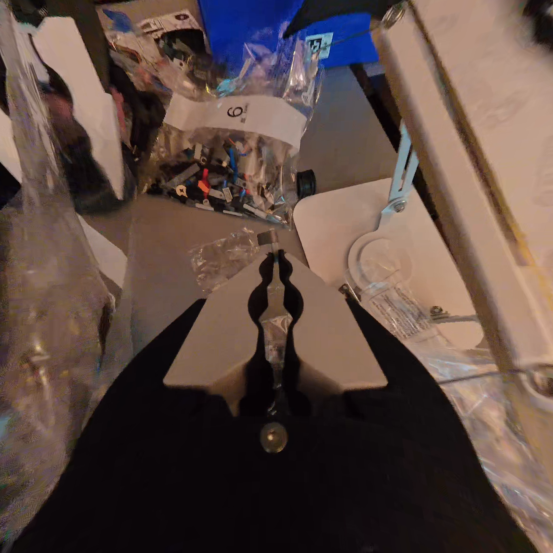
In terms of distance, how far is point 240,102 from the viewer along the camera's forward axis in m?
0.27

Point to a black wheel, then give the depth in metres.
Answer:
(306, 183), 0.278 metres

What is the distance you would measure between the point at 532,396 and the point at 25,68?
28.9 cm

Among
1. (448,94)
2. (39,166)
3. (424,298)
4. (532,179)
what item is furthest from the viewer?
(424,298)

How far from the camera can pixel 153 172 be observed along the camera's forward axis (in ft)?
0.96

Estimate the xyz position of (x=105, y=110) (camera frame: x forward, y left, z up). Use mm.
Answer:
(149, 110, 106)

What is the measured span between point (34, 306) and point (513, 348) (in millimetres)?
243

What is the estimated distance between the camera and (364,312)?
0.291ft

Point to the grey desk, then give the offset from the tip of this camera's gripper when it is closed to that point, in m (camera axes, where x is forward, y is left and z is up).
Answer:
(161, 239), offset (0.126, 0.138, 0.030)

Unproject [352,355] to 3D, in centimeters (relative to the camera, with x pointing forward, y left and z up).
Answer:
(7.2, -2.3, -2.4)

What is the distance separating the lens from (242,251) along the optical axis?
0.28m

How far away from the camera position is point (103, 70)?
0.15 m

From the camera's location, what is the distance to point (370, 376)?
0.217ft

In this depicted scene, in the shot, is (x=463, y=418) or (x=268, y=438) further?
(x=463, y=418)

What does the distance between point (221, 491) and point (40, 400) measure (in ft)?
0.65

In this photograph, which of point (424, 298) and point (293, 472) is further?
point (424, 298)

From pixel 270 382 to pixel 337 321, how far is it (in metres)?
0.17

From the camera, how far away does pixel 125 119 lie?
30.0 centimetres

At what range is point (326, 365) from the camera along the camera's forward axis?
6.9 centimetres

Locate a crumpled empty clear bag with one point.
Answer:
[223,259]
